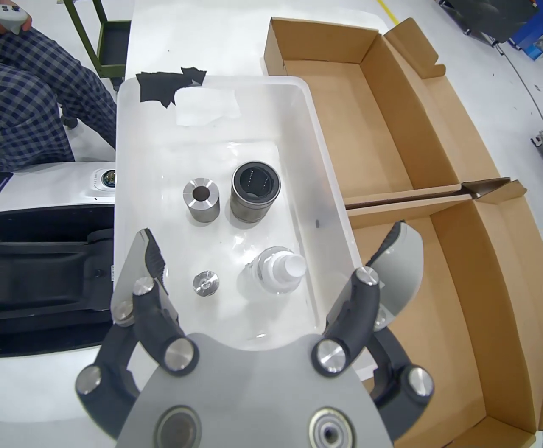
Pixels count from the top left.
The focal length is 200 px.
- What's the distance from my viewpoint to the dark bearing at (x=254, y=186)?
[A] 43.2cm
[B] 76.7cm
[C] 136.1cm
[D] 24.4cm
- D
- Given 30cm, is the small steel cap at (x=205, y=283) nearer the camera than that?
[A] No
[B] Yes
- B
- what is distance of pixel (x=329, y=49) to the camera
[A] 23.9cm
[B] 54.8cm
[C] 15.8cm
[D] 36.2cm
- D
- Tell me how far into the scene the steel bushing at (x=201, y=200) sits, measured from the camera.
[A] 38.9cm
[B] 23.0cm
- B
- So how far away from us is pixel (x=255, y=60) in this picture?
[A] 36.5cm
[B] 21.9cm
[C] 13.1cm
- A
- how far is the dark bearing at (x=254, y=186) from the steel bushing at (x=201, y=200) in real life
[A] 1.4cm
[B] 2.3cm
[C] 3.8cm
[D] 6.3cm
- D
- Out of pixel (x=372, y=238) and pixel (x=129, y=144), which one is the farther away?
[A] pixel (x=129, y=144)
[B] pixel (x=372, y=238)
- B
